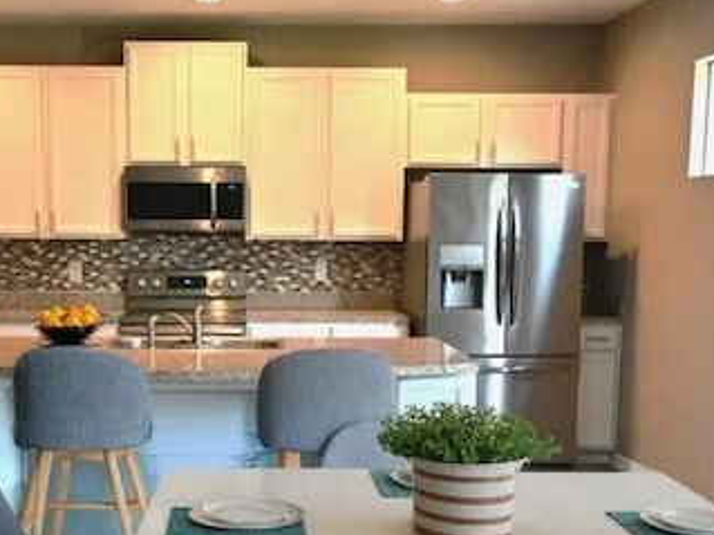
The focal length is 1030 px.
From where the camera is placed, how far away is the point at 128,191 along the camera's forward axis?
5759 millimetres

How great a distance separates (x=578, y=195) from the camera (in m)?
5.59

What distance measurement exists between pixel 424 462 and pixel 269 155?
4.26 metres

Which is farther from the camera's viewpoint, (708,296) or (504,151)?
(504,151)

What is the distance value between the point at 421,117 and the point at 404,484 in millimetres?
4044

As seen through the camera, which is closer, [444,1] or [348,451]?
[348,451]

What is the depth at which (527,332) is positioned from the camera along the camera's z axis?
18.2 feet

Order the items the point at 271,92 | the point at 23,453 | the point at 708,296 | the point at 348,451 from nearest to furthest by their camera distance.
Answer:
the point at 348,451 → the point at 23,453 → the point at 708,296 → the point at 271,92

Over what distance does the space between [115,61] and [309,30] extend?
3.85 feet

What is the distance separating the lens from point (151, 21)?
6.01m

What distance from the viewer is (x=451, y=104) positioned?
6.03 m

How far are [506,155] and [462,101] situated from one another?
1.31 ft

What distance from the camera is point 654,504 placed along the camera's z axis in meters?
2.15

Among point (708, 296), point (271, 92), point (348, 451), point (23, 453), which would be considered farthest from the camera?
point (271, 92)

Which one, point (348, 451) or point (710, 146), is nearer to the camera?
point (348, 451)

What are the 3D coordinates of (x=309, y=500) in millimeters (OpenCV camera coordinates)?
(-95, 477, 2087)

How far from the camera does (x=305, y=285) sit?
6.33 m

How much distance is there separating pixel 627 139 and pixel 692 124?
0.75 m

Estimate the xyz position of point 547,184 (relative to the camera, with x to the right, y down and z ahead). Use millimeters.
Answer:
(973, -422, 5550)

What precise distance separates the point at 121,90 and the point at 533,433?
175 inches

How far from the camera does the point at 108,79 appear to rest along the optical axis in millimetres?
5779

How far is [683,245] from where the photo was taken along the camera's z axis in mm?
5295

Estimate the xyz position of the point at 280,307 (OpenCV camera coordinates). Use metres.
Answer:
(-0.47, 0.25, 6.29)
